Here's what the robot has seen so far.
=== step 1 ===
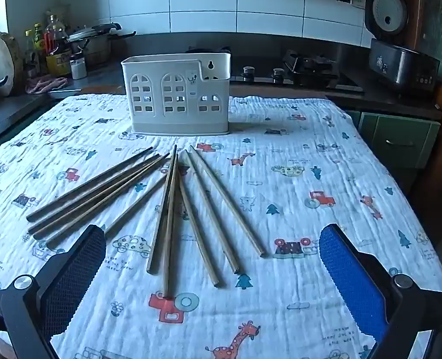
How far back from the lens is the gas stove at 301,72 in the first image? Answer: 93.5 centimetres.
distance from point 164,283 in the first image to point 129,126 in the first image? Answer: 38.3 centimetres.
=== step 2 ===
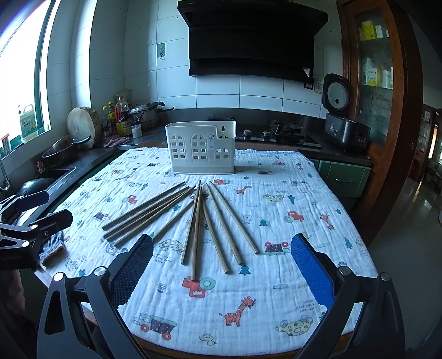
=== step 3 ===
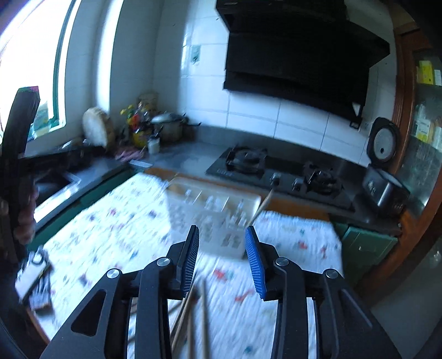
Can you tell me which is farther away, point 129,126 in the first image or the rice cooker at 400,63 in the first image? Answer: The rice cooker at 400,63 in the first image.
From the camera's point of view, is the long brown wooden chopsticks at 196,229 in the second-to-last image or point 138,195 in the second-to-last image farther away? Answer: Point 138,195 in the second-to-last image.
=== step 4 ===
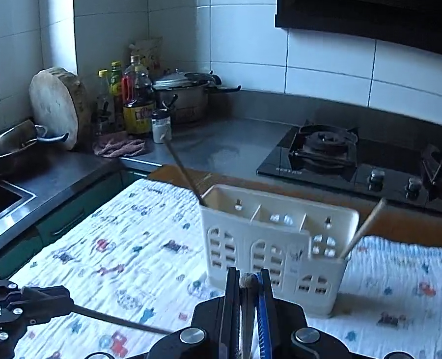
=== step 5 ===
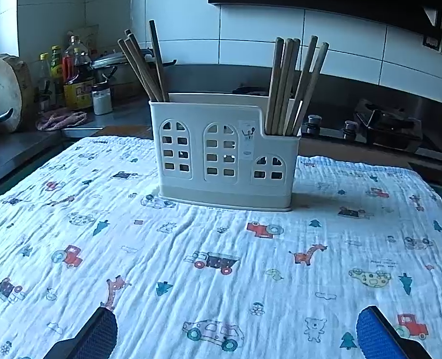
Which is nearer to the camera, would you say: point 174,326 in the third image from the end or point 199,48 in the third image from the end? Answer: Point 174,326 in the third image from the end.
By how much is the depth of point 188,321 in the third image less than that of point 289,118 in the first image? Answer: 33.1 centimetres.
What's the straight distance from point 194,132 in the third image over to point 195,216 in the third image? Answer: 96.9 centimetres.
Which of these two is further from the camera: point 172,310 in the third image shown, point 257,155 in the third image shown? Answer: Point 257,155 in the third image shown.
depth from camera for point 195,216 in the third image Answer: 33.3 centimetres.
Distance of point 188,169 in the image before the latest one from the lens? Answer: 80.0 centimetres.
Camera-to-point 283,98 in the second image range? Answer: 109.6 centimetres.
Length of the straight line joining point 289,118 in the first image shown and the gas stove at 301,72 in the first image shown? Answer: 49.3 centimetres.
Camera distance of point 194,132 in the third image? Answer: 117.6 centimetres.
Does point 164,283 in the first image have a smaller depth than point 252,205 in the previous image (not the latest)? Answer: Yes.
